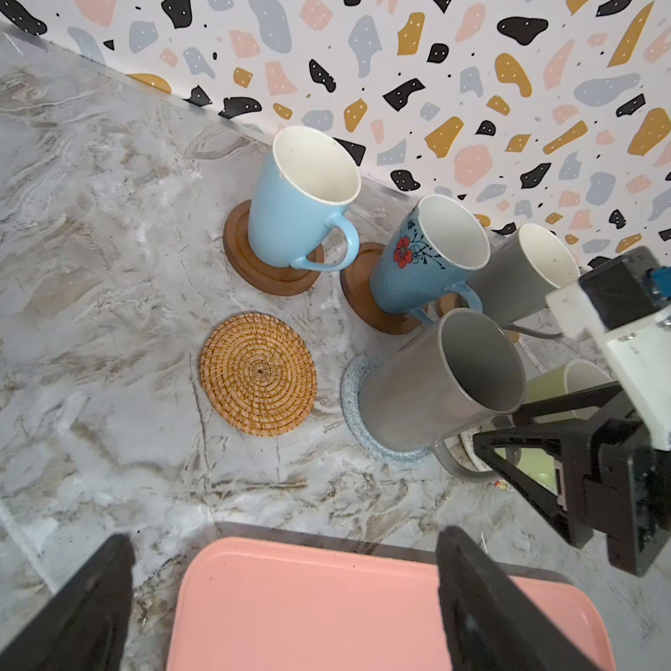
Input: How far is the pale blue coaster near column 353, row 405 beyond where the jaws currently end, along the gripper axis, in millimeters? A rough figure will do.
Output: 246mm.
Input: Fingertips: closer than 800mm to the grey-beige cup near column 525, row 272?
Output: Yep.
Input: how far left-right is the deeper blue cup near column 421, row 266 relative to the hand
Give it in millimeters. A rough figure will do.
Output: Right 130mm.
Input: Please report the left/right offset of the pale blue coaster near column 353, row 405 from the gripper. Give it in millimeters. A rough figure will do.
Output: Right 68mm.
Input: In the direction the gripper is pointing, how far off is the deeper blue cup near column 421, row 266, in millimeters? A rough figure will do.
Output: 293mm.
